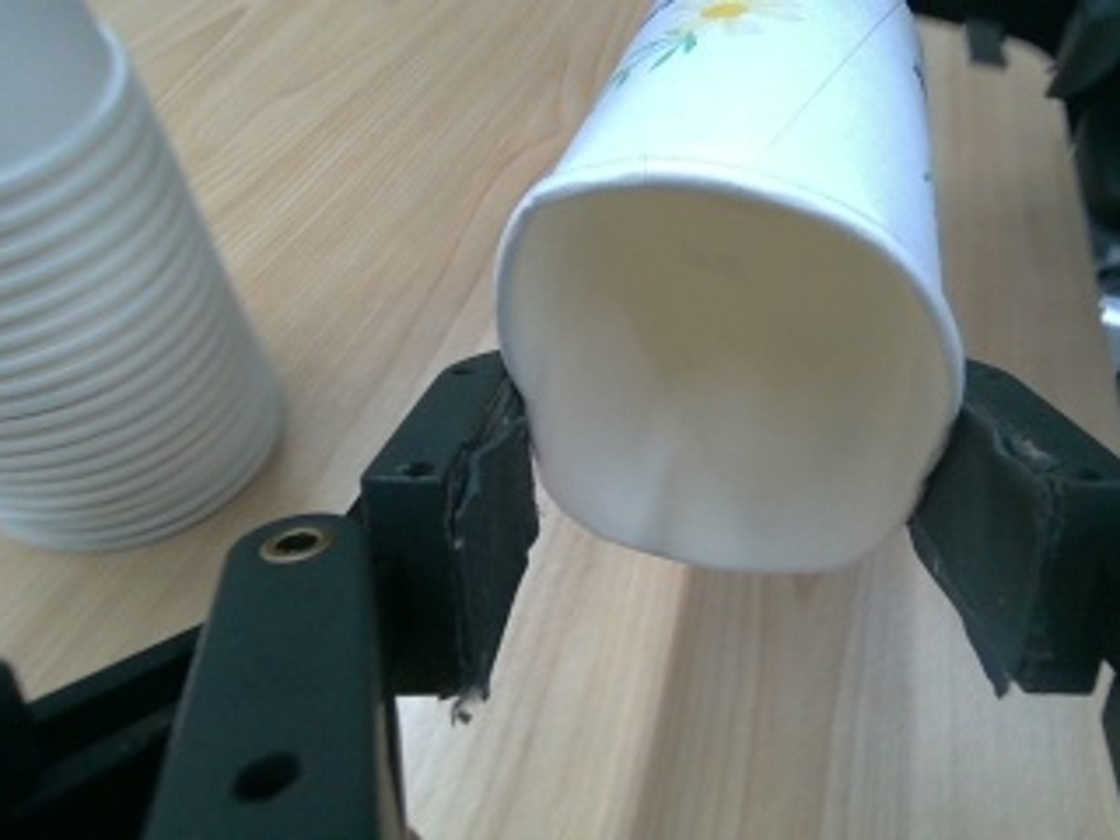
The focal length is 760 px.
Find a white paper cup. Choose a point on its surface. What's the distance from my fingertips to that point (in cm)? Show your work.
Where the fingertips would meet: at (739, 433), depth ≈ 11.2 cm
White paper cup: at (729, 341), depth ≈ 8.4 cm
Ahead = object depth − fingertip depth = 8.4 − 11.2 = -2.8 cm
Right of the fingertips ≈ -0.4 cm
Down from the fingertips ≈ -1.1 cm
Straight-line distance = √(ahead² + right² + down²) = √((-2.8)² + (-0.4)² + (-1.1)²) = 3.0 cm
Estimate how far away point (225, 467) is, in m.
0.19
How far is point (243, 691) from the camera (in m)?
0.06
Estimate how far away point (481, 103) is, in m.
0.32
